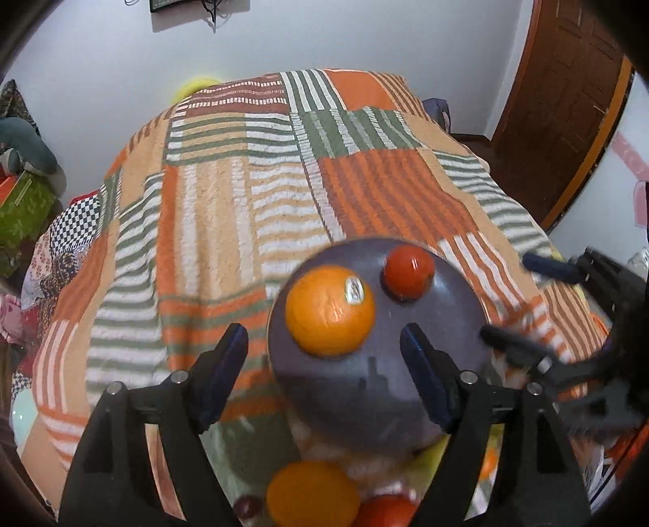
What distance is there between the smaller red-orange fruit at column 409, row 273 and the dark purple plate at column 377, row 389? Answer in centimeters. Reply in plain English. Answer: It comes to 9.8 centimetres.
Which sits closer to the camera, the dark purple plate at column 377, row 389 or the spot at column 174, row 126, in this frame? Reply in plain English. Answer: The dark purple plate at column 377, row 389 is closest.
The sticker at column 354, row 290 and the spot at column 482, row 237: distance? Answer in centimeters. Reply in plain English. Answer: Looks like 20.4 centimetres.
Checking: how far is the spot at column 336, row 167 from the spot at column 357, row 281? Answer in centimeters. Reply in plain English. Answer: It comes to 20.8 centimetres.
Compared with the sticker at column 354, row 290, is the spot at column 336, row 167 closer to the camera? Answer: no
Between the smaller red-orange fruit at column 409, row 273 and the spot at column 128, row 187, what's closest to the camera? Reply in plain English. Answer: The smaller red-orange fruit at column 409, row 273, I think.
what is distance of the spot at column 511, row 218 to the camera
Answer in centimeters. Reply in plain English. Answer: Estimated at 29.3 centimetres.
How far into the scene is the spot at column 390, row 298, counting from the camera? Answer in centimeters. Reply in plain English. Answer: It's roughly 22.1 centimetres from the lens.
